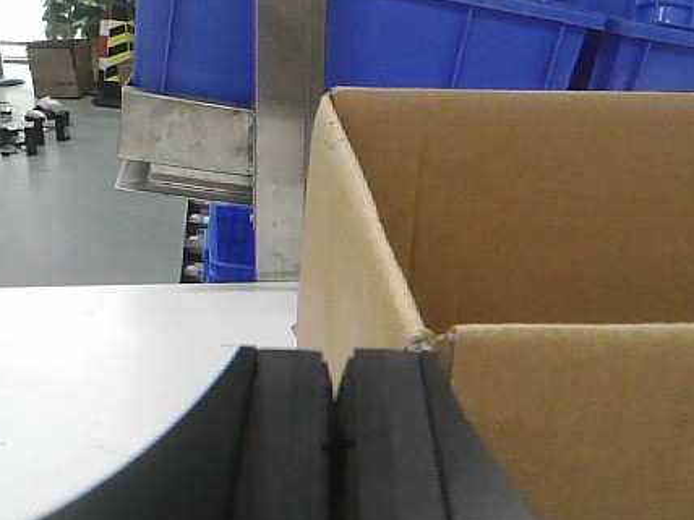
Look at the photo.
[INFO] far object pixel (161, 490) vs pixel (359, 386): Pixel (359, 386).
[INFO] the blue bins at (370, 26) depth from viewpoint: 75.2 centimeters.
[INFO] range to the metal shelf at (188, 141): 78.5 centimeters.
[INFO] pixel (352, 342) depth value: 29.0 centimeters.
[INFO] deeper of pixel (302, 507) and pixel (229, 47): Pixel (229, 47).
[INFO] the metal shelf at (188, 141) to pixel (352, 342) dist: 54.1 centimeters.
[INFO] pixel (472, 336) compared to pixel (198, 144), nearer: Pixel (472, 336).
